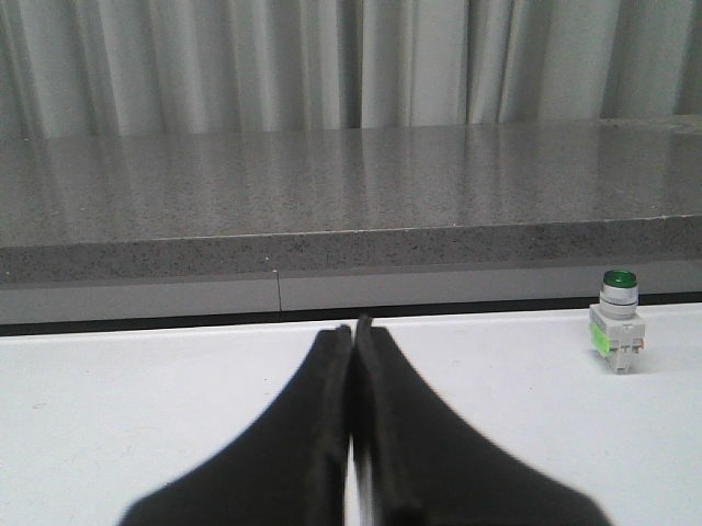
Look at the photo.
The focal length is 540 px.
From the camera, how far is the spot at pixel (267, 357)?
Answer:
48.6cm
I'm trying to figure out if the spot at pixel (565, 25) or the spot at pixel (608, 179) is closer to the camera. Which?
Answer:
the spot at pixel (608, 179)
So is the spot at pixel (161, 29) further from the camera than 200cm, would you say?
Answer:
no
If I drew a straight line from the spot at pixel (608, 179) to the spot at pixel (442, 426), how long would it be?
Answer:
65.2cm
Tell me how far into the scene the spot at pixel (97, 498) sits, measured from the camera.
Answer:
34.4cm
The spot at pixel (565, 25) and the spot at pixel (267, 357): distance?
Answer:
95.5cm
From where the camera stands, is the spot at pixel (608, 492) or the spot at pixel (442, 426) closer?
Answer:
the spot at pixel (442, 426)
